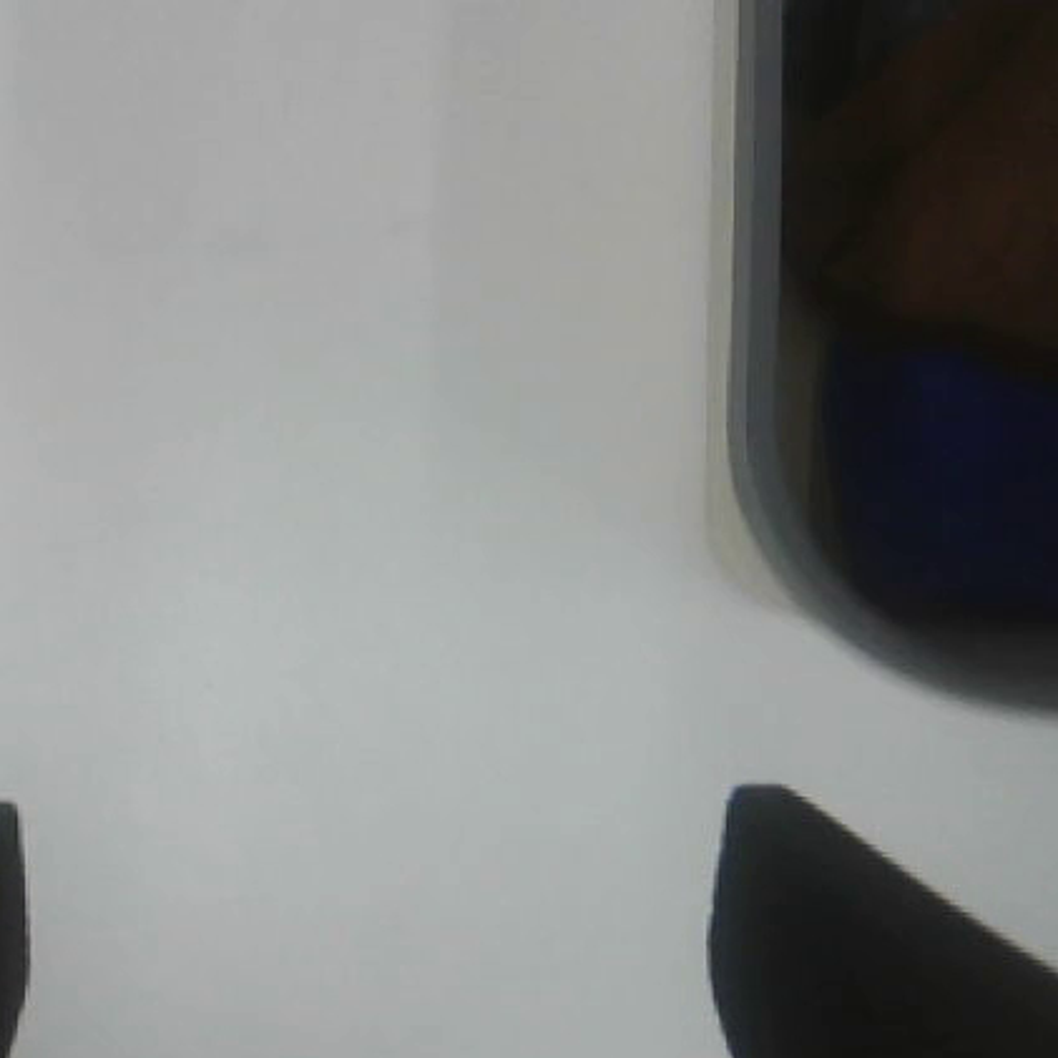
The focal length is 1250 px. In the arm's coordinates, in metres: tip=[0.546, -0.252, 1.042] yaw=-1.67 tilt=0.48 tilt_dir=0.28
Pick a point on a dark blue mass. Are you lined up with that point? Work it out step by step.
Dark blue mass: pixel (988, 491)
Going straight down, the gripper lands at: (507, 731)
Gap right in the picture ≈ 0.140 m
Gap up in the picture ≈ 0.073 m
Picture right, in the arm's axes = (cos(yaw), sin(yaw)) = (cos(-1.67), sin(-1.67)) = (-0.099, -0.995)
Picture up, in the arm's axes = (-sin(yaw), cos(yaw)) = (0.995, -0.099)
Move = gap right · picture right + gap up · picture up = 0.140 · (-0.099, -0.995) + 0.073 · (0.995, -0.099) = (0.059, -0.147) m
New position = tip + move = (0.546, -0.252) + (0.059, -0.147) = (0.605, -0.399) m
Length of the move = √(0.059² + (-0.147)²) = 0.158 m
Lined up (within 0.02 m)? 0.158 ≥ 0.02, so no
